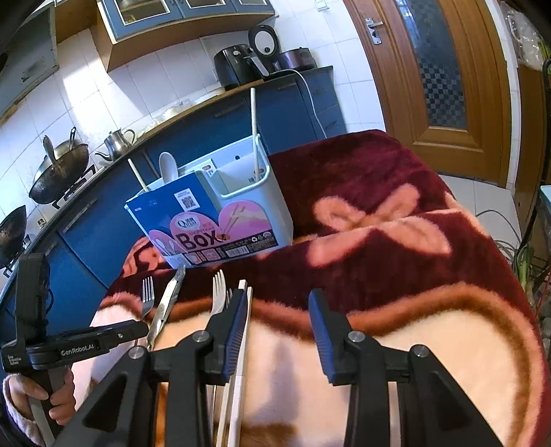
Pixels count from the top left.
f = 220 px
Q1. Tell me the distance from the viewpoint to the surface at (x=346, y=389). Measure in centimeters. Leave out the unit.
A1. 10.5

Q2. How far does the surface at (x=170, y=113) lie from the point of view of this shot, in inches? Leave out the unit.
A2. 34.3

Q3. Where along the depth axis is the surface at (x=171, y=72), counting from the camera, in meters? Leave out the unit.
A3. 0.971

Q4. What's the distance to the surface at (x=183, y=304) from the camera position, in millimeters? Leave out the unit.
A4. 222

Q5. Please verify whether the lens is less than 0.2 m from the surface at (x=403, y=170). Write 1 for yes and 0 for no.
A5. 0

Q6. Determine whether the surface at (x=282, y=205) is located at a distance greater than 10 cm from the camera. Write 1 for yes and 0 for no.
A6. 1

